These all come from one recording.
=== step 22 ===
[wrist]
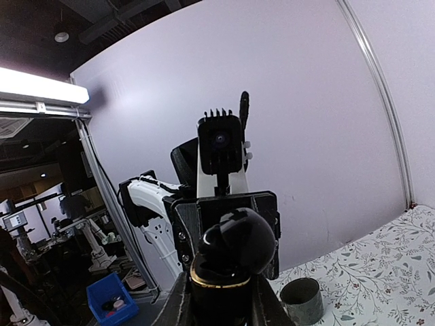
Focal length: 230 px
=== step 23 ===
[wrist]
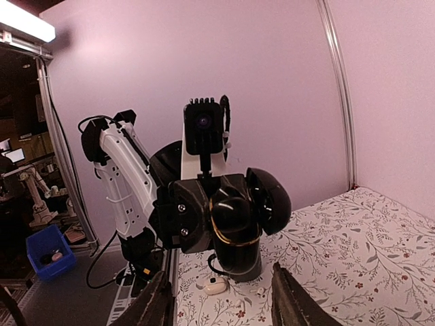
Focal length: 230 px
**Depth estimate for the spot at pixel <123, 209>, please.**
around 48.1 cm

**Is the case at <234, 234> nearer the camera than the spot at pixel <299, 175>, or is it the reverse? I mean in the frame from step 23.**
the case at <234, 234>

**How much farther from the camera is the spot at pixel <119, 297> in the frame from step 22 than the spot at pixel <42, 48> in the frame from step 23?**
24.1 cm

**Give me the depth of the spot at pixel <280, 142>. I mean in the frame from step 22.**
around 69.3 cm

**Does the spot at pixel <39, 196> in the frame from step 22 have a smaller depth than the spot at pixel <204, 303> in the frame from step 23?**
no

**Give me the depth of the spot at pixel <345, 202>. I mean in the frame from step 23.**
around 70.4 cm

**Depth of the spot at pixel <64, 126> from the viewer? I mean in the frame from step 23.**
around 66.5 cm

